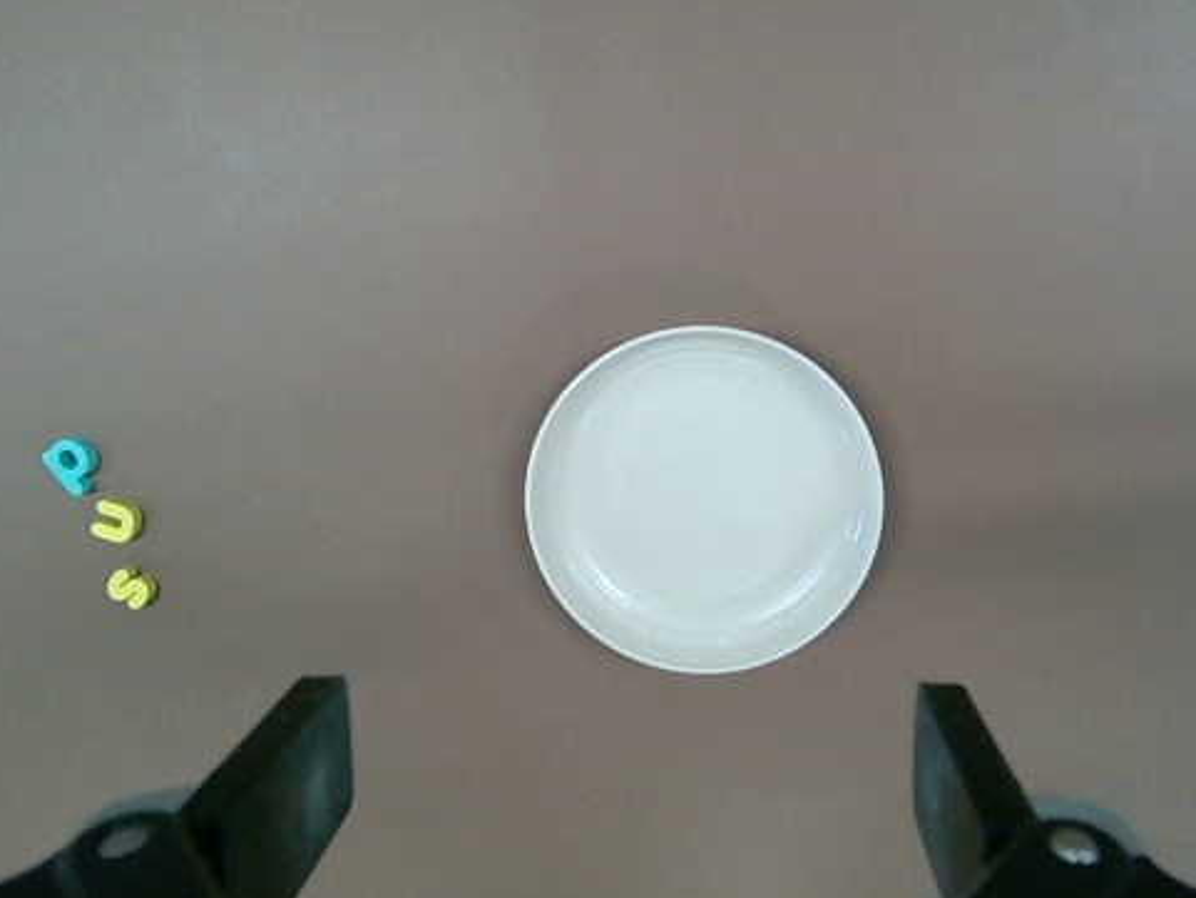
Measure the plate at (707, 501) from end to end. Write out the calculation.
Actual size ≈ 19.7 cm
Endpoints: (525, 499), (881, 499)
Size in pixels = 881 - 525 = 356 px
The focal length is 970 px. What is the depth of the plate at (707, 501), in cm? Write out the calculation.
Depth = focal length · actual size / size in pixels = 970 · 19.7 / 356 = 53.7 cm
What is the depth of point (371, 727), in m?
0.58
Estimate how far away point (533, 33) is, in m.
0.52
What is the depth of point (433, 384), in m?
0.55
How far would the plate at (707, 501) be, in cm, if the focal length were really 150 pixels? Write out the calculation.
Depth = focal length · actual size / size in pixels = 150 · 19.7 / 356 = 8.3 cm
